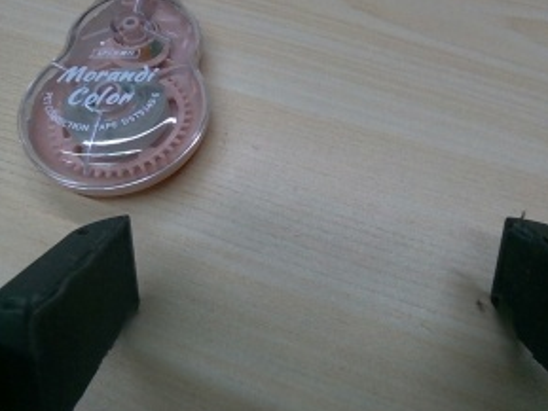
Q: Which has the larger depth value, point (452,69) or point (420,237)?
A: point (452,69)
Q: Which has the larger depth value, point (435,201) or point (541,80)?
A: point (541,80)
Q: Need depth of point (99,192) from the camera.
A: roughly 111 mm
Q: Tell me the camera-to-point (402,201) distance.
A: roughly 113 mm
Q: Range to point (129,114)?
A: roughly 112 mm
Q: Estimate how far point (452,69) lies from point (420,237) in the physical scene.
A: roughly 64 mm
